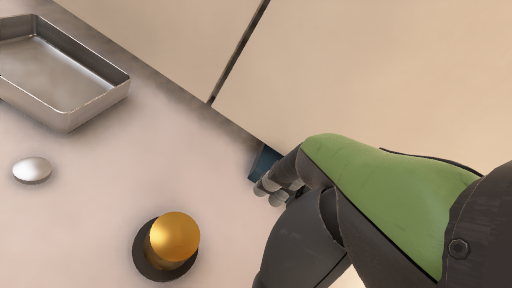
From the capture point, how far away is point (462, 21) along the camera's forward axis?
0.289m

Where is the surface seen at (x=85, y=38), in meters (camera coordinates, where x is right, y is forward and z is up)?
(-0.312, 0.449, 0.193)

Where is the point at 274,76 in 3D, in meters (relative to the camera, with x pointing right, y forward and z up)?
(0.029, 0.385, 0.106)

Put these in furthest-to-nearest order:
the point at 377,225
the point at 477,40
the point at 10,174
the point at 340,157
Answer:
the point at 477,40 > the point at 10,174 > the point at 340,157 > the point at 377,225

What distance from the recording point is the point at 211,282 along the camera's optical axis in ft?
0.981

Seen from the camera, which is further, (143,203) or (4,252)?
(143,203)

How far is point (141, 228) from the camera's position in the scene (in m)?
0.289

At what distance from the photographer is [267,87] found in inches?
15.69

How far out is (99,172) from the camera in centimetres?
31.2

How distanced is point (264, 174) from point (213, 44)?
0.866 ft

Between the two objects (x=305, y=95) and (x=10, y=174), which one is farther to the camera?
(x=305, y=95)

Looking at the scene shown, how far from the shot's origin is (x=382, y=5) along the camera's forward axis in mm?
300

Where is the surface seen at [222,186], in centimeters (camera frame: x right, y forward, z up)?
(-5.5, 40.0, -6.9)

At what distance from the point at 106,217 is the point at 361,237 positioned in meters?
0.303

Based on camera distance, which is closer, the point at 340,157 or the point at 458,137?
the point at 340,157

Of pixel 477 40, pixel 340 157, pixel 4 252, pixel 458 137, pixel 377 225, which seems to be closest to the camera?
pixel 377 225

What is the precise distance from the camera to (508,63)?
0.301 metres

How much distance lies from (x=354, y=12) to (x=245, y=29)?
0.147 m

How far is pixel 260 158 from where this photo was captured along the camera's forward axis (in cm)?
44.7

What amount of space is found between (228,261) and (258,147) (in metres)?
0.243

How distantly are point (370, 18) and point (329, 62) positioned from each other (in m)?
0.071

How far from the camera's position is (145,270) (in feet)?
0.869

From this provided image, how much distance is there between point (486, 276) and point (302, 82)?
1.192ft
